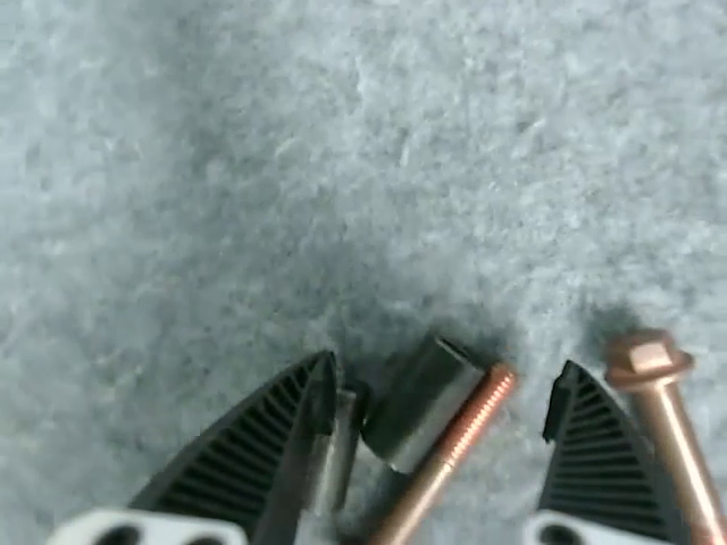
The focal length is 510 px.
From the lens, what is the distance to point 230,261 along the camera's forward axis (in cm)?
15.8

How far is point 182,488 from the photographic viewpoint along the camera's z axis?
0.08 metres

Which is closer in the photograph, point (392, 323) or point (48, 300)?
point (392, 323)

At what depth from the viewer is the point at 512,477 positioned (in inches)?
5.39

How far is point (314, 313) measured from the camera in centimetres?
15.1

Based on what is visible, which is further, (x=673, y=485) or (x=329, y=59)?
(x=329, y=59)

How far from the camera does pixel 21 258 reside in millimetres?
174

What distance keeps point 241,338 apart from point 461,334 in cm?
6.6

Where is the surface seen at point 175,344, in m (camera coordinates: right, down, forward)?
(-0.063, 0.022, 0.160)

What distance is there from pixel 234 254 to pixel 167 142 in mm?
43

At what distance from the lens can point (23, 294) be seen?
6.81 inches

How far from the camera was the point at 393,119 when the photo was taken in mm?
149

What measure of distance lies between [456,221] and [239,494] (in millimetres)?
90

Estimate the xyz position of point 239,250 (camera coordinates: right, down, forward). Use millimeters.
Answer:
(-42, -7, 157)

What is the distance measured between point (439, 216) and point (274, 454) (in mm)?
80

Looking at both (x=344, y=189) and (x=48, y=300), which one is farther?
(x=48, y=300)

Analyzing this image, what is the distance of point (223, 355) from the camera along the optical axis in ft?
0.51

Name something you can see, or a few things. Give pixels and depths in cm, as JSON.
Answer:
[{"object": "threaded copper bolt", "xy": [450, 454], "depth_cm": 13.3}, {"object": "grey carpet", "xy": [340, 170], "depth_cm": 15.1}, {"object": "short dark metal sleeve", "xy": [416, 402], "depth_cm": 13.0}]
